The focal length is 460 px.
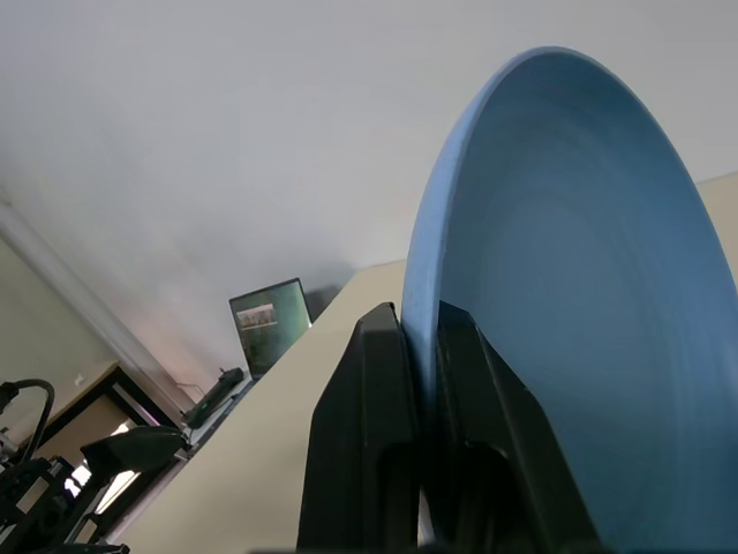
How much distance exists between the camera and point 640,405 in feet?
0.58

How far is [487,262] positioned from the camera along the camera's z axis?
134 millimetres

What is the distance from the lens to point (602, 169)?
16.9 centimetres

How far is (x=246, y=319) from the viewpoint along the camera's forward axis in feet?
3.47

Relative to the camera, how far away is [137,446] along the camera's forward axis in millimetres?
277

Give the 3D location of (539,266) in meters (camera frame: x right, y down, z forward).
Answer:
(0.059, -0.004, 0.154)

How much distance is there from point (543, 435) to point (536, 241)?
102mm

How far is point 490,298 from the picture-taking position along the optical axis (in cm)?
13.2

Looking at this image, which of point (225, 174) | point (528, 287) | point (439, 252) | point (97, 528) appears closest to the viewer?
point (439, 252)

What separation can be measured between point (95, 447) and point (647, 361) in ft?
1.01

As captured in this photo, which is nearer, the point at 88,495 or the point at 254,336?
the point at 88,495

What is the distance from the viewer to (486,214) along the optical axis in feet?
0.44

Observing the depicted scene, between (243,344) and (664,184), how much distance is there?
39.58 inches

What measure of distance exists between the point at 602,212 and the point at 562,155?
0.03 m

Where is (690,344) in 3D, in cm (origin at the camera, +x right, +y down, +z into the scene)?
(13.6, 2.8, 18.9)

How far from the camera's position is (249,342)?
1063mm

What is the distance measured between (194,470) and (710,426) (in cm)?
60.8

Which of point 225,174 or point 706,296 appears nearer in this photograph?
point 706,296

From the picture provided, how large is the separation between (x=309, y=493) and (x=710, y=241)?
203mm

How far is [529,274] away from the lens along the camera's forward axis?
150mm

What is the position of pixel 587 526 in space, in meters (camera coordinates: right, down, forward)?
(0.027, 0.030, 0.055)

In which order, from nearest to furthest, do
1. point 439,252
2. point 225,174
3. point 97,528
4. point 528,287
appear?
1. point 439,252
2. point 528,287
3. point 97,528
4. point 225,174
